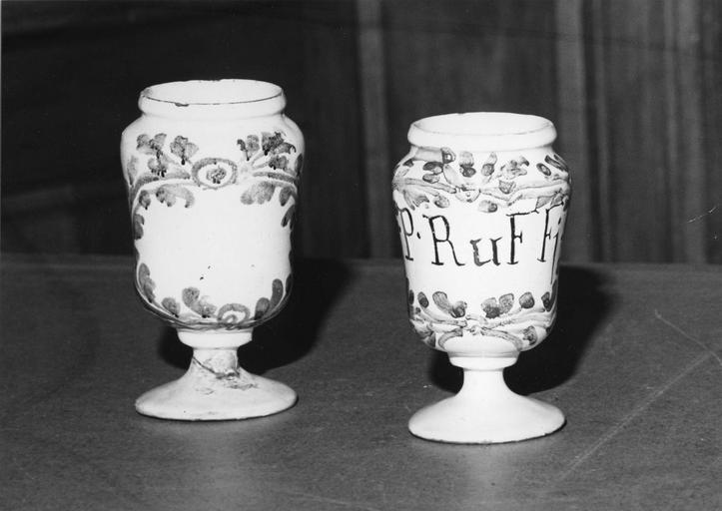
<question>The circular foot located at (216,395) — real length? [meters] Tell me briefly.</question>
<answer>around 0.09 m</answer>
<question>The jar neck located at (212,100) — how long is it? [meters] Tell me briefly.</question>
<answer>Best guess, 0.08 m.</answer>
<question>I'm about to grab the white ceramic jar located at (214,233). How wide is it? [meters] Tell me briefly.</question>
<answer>The white ceramic jar located at (214,233): about 0.09 m.</answer>
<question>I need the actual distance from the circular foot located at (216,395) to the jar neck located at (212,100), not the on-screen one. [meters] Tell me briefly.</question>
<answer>About 0.17 m.</answer>
